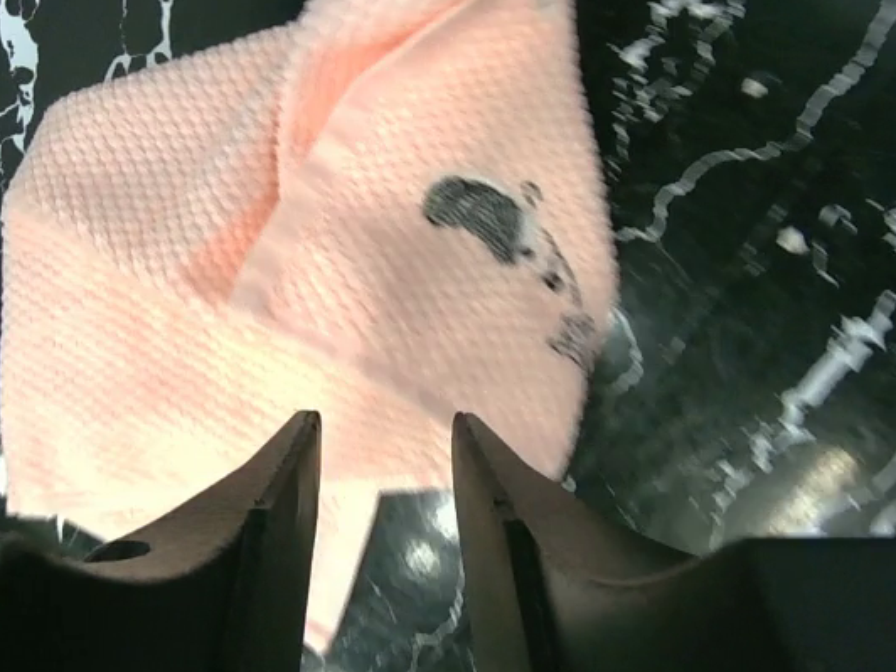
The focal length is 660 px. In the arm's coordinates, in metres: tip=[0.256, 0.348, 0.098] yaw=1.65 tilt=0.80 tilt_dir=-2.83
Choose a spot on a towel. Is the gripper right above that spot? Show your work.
Towel: pixel (336, 211)
Going straight down, the gripper lands at: (432, 386)
Error right in the picture ≈ -0.030 m
Error up in the picture ≈ 0.056 m
Picture right, in the arm's axes = (cos(yaw), sin(yaw)) = (cos(1.65), sin(1.65)) = (-0.079, 0.997)
Picture up, in the arm's axes = (-sin(yaw), cos(yaw)) = (-0.997, -0.079)
Move = error right * picture right + error up * picture up = -0.030 * (-0.079, 0.997) + 0.056 * (-0.997, -0.079) = (-0.053, -0.034) m
New position = tip + move = (0.256, 0.348) + (-0.053, -0.034) = (0.203, 0.314) m
Distance to move = sqrt((-0.053)^2 + (-0.034)^2) = 0.063 m
Lined up (within 0.02 m)? 0.063 >= 0.02, so no
